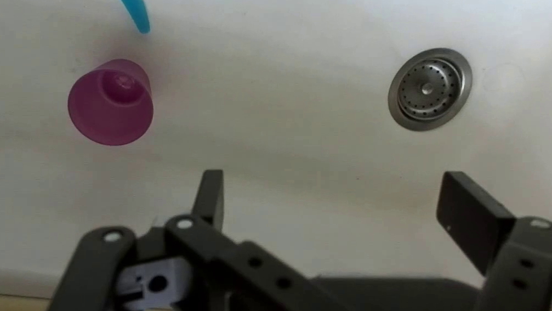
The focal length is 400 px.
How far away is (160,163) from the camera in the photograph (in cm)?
49.5

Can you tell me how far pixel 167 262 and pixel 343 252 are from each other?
47.1cm

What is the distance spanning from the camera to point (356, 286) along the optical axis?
9.6 centimetres

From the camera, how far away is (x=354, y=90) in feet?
1.63

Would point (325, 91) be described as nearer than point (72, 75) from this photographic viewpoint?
No

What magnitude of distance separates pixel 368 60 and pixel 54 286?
411 millimetres

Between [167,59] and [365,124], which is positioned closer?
[167,59]

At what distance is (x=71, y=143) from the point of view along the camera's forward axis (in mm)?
462

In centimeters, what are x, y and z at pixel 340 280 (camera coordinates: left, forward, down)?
(-1.5, 9.5, 2.9)

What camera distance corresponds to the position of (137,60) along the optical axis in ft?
1.42

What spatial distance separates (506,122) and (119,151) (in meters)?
0.50

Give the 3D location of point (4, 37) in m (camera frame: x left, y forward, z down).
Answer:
(0.278, 0.394, -0.121)

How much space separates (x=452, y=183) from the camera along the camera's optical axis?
0.507 feet

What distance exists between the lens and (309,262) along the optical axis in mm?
533

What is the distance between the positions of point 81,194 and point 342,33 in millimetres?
355

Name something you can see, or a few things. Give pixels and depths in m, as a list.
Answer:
- white sink (283, 69): 0.467 m

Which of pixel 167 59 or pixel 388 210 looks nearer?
pixel 167 59

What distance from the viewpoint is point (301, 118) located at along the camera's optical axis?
50.2cm
